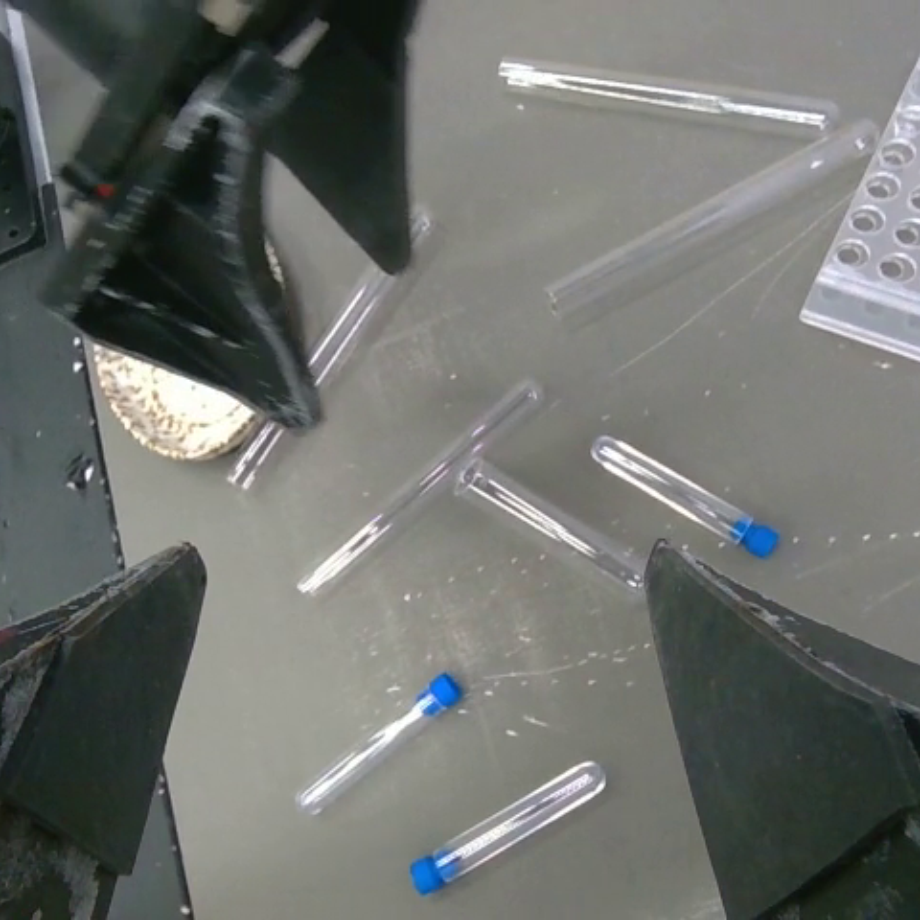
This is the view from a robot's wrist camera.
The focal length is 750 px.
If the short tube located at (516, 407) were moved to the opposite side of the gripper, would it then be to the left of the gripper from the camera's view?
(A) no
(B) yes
B
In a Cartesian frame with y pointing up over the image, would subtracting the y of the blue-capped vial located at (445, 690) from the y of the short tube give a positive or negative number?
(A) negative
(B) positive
B
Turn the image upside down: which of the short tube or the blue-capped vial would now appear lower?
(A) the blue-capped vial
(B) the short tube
B
